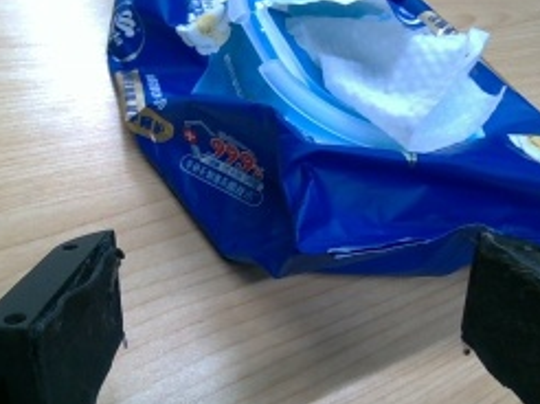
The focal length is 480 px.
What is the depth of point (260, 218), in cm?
13.5
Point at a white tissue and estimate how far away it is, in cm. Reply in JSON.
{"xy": [396, 69], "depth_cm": 15.0}
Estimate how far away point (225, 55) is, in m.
0.178
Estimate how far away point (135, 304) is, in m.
0.137
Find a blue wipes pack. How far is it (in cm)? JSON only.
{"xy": [424, 150], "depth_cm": 12.9}
